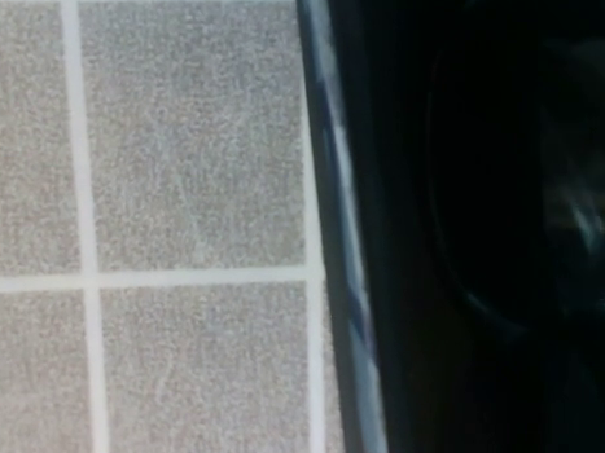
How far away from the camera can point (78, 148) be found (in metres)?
0.137

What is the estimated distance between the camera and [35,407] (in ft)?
0.466

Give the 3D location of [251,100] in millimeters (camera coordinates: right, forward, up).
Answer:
(-9, 138, 22)

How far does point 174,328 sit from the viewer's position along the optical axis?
0.466 ft

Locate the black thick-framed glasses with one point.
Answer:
(564, 159)

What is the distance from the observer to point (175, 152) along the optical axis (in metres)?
0.138

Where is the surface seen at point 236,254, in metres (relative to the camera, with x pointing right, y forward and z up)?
(-0.012, 0.141, -0.005)

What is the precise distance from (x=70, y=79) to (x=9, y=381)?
0.179 ft

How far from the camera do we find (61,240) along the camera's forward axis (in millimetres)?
139

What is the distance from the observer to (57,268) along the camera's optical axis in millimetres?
139

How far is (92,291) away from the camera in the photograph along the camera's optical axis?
14.0 centimetres

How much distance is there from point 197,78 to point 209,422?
63 mm

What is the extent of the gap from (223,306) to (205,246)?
0.45 inches

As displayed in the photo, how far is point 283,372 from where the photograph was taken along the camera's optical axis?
144 mm
